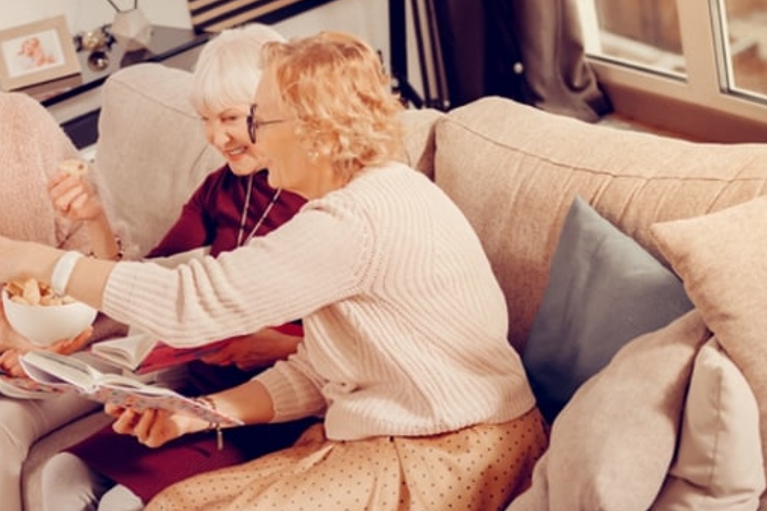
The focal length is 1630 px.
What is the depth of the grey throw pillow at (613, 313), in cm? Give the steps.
Endpoints: (532, 387), (677, 275)
Real size: about 25.9 cm
Apparent size = sqrt((677 - 532)^2 + (387 - 275)^2) = 183 px
Depth = focal length * real size / apparent size = 1630 * 25.9 / 183 = 230.7 cm
